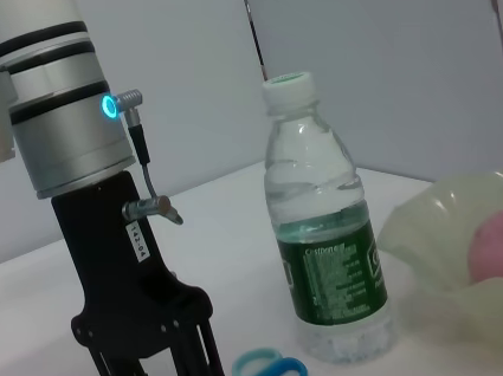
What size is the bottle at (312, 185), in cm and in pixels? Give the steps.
Actual size ≈ 17.8 cm
Opposite edges: (286, 75), (354, 361)
Size in the image = sqrt((354 - 286)^2 + (361 - 75)^2) = 294 px
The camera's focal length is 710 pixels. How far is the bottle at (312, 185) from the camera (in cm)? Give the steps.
Distance = focal length * actual size / size in the image = 710 * 17.8 / 294 = 43.0 cm
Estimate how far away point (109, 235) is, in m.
0.36
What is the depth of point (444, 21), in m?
0.63
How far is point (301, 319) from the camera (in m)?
0.45
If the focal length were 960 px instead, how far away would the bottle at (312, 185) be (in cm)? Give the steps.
Distance = focal length * actual size / size in the image = 960 * 17.8 / 294 = 58.1 cm
